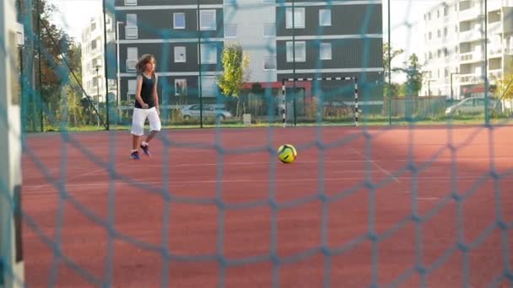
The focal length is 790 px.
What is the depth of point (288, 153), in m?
8.953
